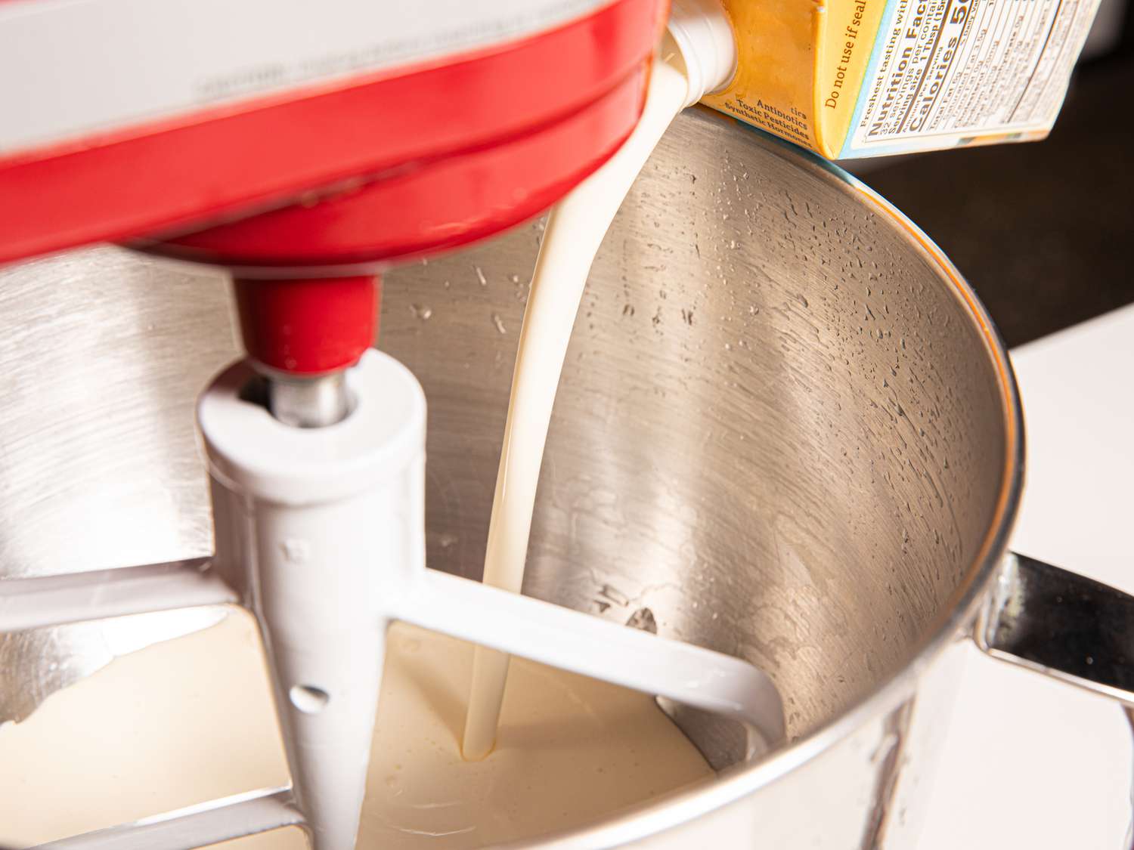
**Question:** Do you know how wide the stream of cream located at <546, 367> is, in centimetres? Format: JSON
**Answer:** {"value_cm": 0.9}

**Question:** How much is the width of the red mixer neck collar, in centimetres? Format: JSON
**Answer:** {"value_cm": 2.0}

